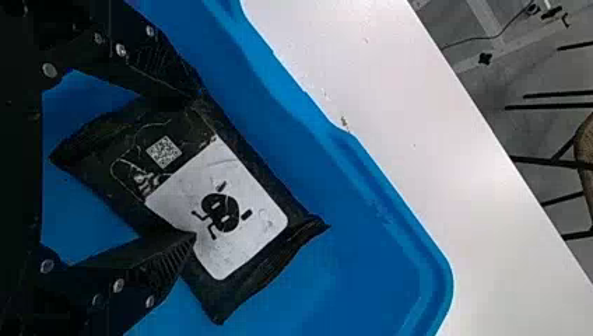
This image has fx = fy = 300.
distance from camera to the spot at pixel (x=386, y=290): 8 inches.
front-most of the spot at pixel (x=120, y=238), the spot at pixel (x=571, y=66): The spot at pixel (x=120, y=238).
estimated depth of the spot at pixel (x=494, y=74): 61 inches.
lens-to-spot at pixel (x=291, y=123) distance: 6 inches.
estimated depth of the spot at pixel (x=74, y=112): 7 inches.
the spot at pixel (x=486, y=283) depth from viewpoint: 12 inches.
the spot at pixel (x=571, y=66) distance from the spot at pixel (x=120, y=238): 99 inches.
